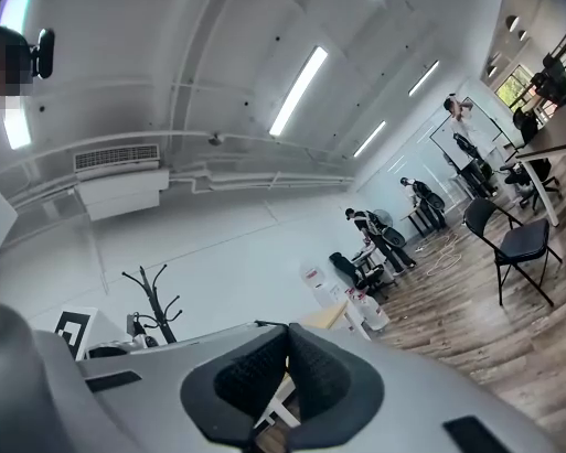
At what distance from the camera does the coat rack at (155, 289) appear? 872mm
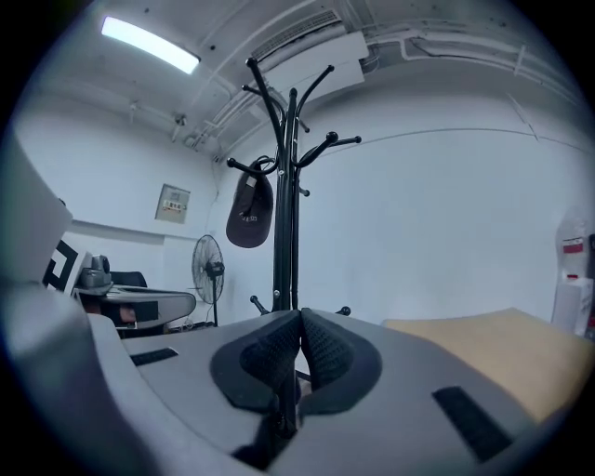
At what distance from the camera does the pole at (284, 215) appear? 289mm
